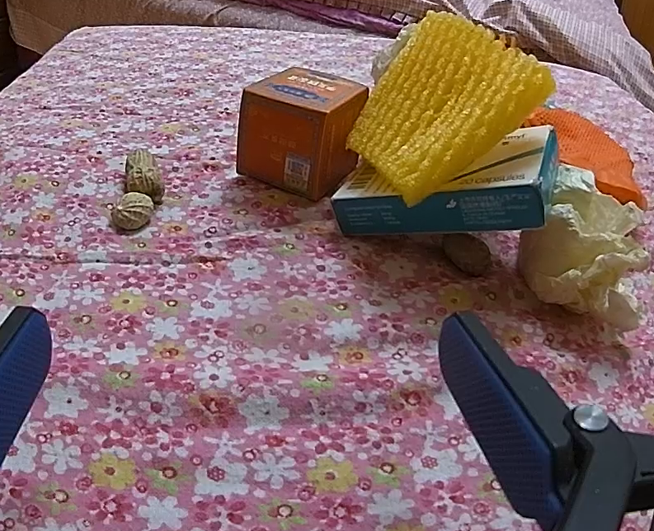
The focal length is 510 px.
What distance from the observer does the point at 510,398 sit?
8.7 centimetres

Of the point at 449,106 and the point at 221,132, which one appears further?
the point at 221,132

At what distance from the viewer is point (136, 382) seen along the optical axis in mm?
149

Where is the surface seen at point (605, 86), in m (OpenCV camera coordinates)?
(0.297, -0.167, 0.447)

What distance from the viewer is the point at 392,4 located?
2.783 feet

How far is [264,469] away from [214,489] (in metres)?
0.015

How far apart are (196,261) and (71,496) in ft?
0.348

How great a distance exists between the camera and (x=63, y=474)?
0.122 m

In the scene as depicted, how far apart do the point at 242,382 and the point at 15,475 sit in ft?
0.247

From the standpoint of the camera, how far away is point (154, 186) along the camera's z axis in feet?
0.705

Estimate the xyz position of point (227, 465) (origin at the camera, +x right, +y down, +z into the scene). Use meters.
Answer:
(-0.026, 0.058, 0.135)

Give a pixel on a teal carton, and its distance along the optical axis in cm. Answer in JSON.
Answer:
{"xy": [453, 196], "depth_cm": 18.1}

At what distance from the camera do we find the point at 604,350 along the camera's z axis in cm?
17.8

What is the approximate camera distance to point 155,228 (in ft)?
0.684

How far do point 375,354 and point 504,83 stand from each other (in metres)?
0.107

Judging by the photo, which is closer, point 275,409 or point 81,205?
point 275,409

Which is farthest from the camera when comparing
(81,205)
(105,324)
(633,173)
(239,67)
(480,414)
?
(239,67)

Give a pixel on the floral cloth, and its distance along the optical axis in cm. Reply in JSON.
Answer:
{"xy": [172, 369], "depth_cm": 15.5}

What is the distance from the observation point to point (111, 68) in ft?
1.115
